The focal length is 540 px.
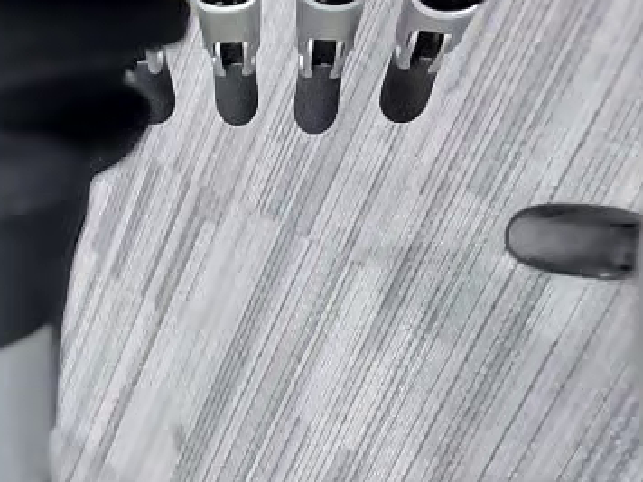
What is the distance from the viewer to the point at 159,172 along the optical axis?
2.358ft

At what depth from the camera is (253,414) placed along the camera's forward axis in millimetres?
684

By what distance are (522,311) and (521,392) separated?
8.2 centimetres

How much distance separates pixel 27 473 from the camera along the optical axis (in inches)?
2.74

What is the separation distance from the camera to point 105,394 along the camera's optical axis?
29.25 inches

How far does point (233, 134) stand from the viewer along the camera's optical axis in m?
0.689

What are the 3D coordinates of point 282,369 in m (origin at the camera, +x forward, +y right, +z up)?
(0.674, -0.049, -0.155)

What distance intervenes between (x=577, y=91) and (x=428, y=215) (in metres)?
0.187

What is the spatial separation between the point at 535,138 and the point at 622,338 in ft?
0.686

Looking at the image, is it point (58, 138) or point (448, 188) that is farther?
point (448, 188)

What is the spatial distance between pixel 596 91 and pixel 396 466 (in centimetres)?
44.2

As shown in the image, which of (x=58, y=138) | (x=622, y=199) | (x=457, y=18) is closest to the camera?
(x=58, y=138)

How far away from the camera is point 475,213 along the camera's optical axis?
0.618m

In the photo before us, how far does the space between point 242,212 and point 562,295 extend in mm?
356

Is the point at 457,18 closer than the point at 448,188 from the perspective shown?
Yes

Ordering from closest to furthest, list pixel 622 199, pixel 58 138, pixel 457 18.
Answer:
pixel 58 138 < pixel 457 18 < pixel 622 199

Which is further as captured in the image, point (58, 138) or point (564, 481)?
point (564, 481)

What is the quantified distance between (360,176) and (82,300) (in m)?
0.434

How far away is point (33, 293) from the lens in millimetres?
60

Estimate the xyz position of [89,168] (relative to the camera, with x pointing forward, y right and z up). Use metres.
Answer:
(0.057, -0.026, 0.008)

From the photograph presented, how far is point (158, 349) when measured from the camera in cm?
71.9

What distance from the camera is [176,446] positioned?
714mm

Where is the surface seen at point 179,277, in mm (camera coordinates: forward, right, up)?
(710, -188, -49)
